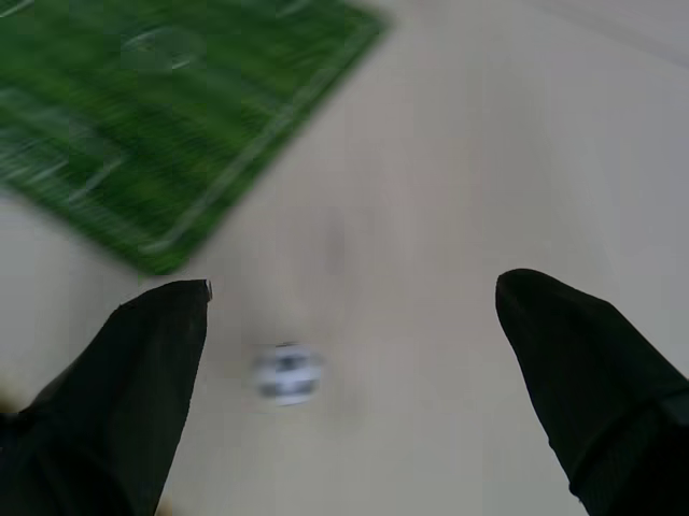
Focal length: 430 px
In camera coordinates, the surface at (313, 345) has a depth of 7 inches.
Measured from the camera, the surface at (353, 301) is 8 inches away.
The depth of the surface at (266, 24) is 11 inches.
When the surface at (373, 296) and the surface at (623, 368) are compared by camera distance, the farther is the surface at (373, 296).
The camera sees the surface at (390, 297) at a depth of 8 inches.
Measured point to point, the surface at (306, 335) and the surface at (623, 368) are 5 inches apart.
